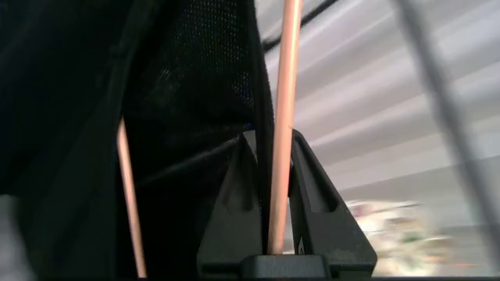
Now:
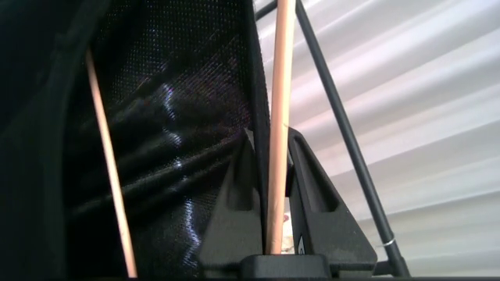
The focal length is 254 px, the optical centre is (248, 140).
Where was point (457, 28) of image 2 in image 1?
out of view
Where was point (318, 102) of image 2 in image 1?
[408, 86]
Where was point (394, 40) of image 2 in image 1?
out of view
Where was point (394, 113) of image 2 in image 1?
out of view
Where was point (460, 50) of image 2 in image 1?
out of view
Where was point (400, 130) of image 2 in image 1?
out of view
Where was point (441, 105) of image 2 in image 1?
out of view
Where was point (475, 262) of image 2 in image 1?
out of view
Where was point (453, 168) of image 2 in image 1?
out of view
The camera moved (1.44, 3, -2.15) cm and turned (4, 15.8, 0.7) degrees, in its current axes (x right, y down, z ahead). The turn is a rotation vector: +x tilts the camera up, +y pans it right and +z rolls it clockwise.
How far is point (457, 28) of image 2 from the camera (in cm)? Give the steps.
Match in image 1: out of view, so can't triangulate
Depth ≈ 91.7 cm
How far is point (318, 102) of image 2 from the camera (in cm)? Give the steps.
Match in image 1: (408, 86)
Lens distortion: small
Corrected for the turn = (408, 86) rotated by (-4, -15.8, -0.7) degrees = (321, 108)
Disparity in y = 108 - 102 = 6 px, too small to triangulate
Depth ≈ 117.5 cm
